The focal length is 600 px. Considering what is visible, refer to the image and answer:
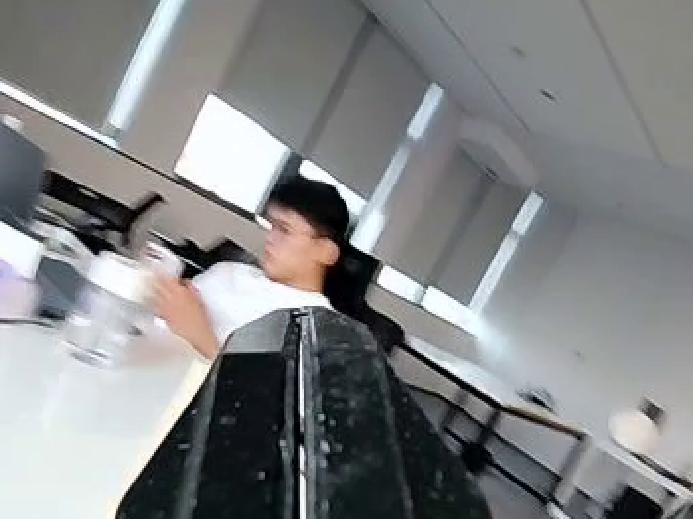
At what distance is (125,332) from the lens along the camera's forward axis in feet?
2.72

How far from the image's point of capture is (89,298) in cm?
81.4

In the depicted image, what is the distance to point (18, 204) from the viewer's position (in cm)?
89.6

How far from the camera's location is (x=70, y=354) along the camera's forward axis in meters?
0.78

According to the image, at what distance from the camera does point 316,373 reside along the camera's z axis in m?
0.07

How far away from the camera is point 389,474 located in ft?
0.20

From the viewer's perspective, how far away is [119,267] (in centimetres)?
80.5

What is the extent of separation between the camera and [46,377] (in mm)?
682

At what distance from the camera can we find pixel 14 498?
1.481 ft
